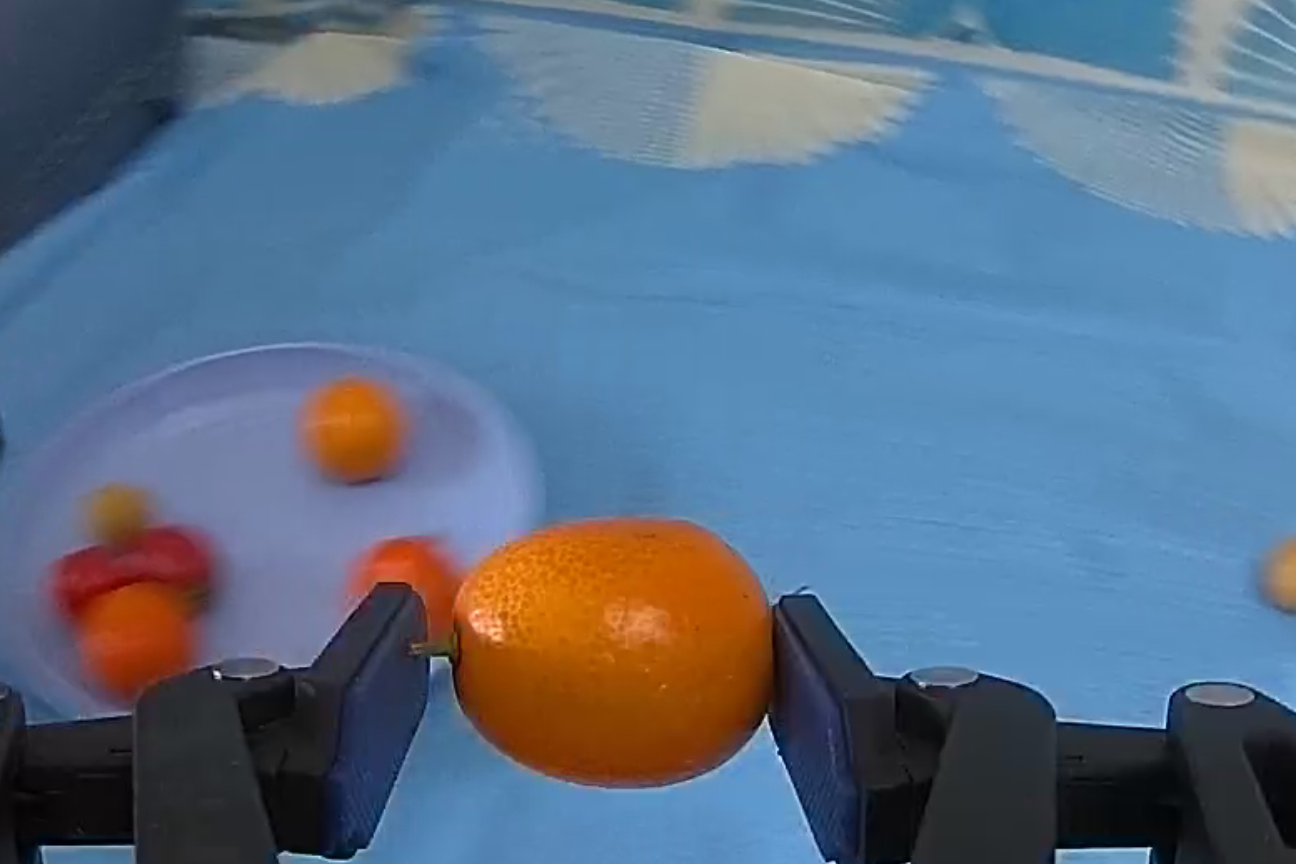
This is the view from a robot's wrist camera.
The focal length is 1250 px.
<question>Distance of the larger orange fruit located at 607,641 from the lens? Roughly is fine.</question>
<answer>roughly 12 centimetres</answer>
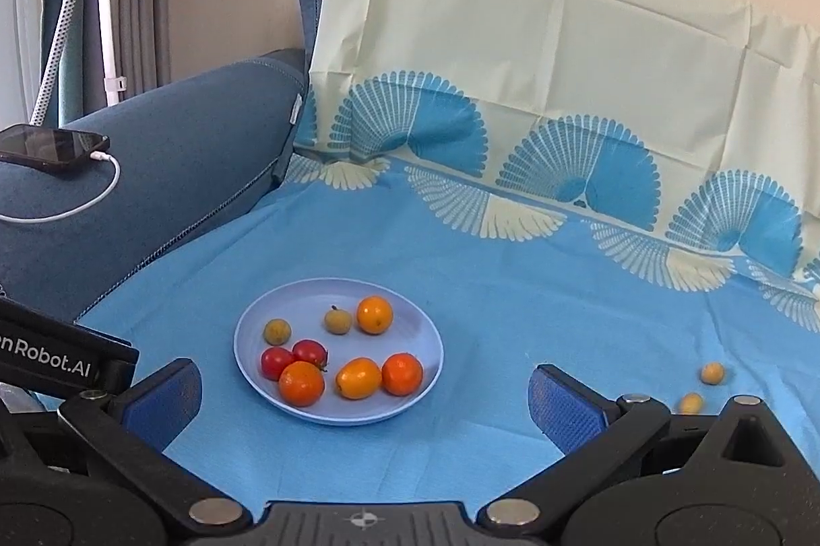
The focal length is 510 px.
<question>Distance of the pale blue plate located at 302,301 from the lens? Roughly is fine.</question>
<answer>roughly 52 centimetres</answer>
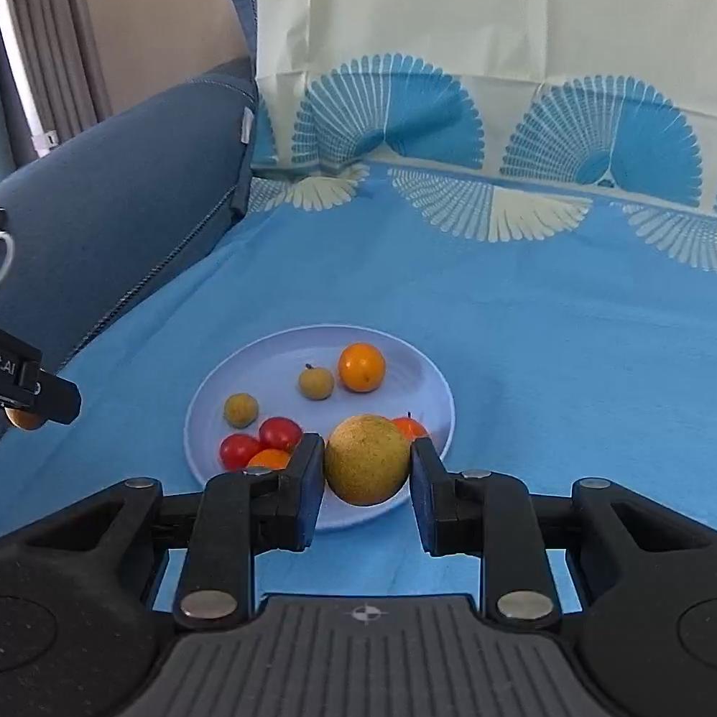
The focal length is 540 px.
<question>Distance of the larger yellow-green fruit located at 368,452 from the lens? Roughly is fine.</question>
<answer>roughly 12 centimetres</answer>
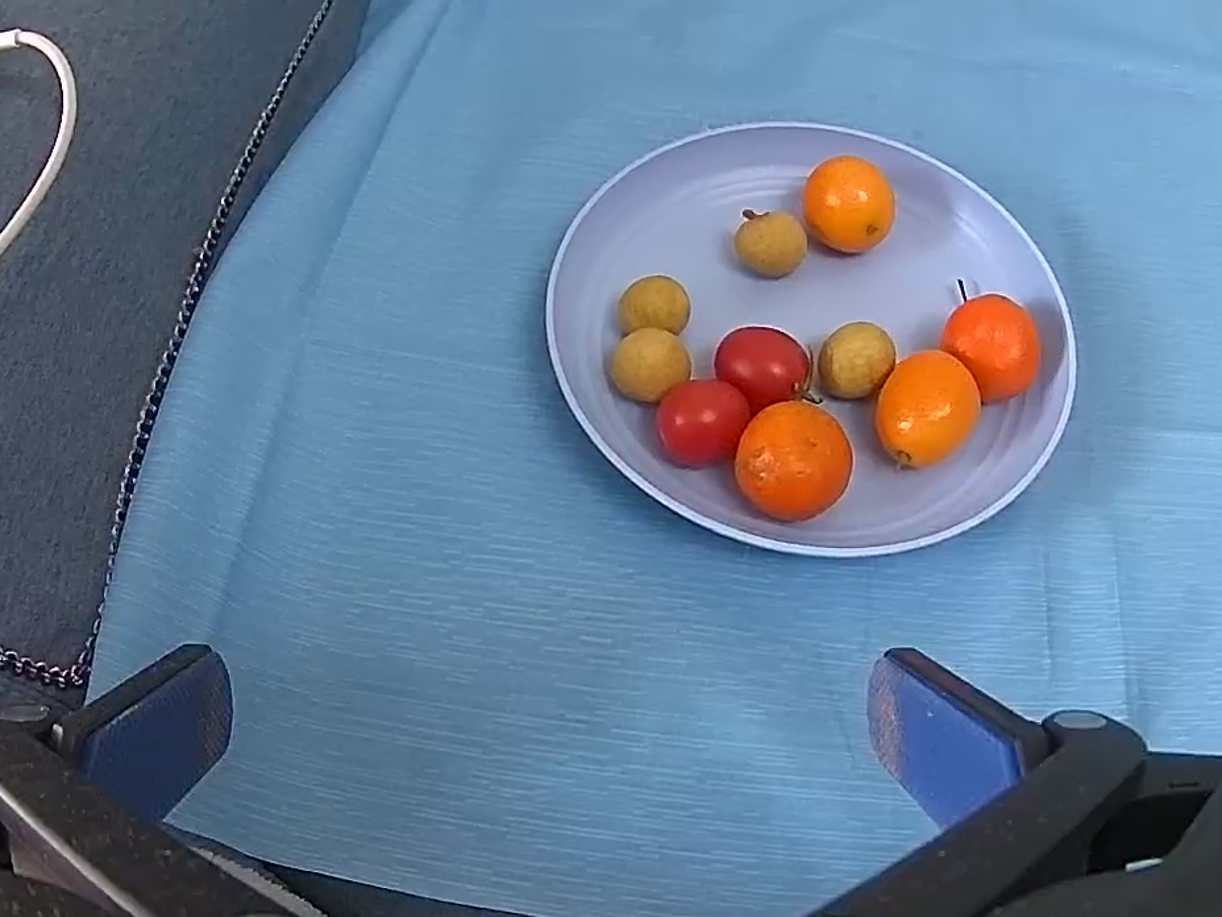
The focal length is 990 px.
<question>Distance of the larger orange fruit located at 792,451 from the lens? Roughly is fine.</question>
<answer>roughly 30 centimetres</answer>
